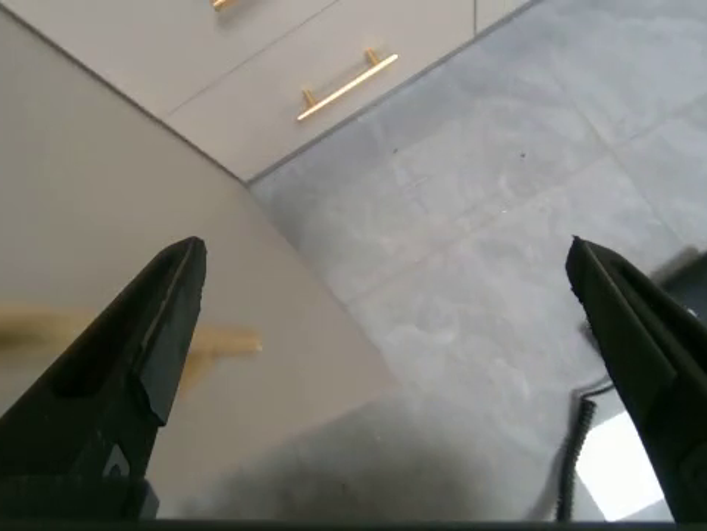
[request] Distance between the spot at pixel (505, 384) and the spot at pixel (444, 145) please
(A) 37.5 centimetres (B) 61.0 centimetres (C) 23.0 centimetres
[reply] A
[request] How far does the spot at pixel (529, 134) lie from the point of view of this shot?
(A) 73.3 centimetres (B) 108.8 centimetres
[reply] A
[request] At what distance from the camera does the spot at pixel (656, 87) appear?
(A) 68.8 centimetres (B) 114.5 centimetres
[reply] A
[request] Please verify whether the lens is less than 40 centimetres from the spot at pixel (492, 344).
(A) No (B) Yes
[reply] A
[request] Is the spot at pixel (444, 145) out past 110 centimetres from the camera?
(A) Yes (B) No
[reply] B
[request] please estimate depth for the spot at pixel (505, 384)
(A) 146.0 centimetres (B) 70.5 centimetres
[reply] B
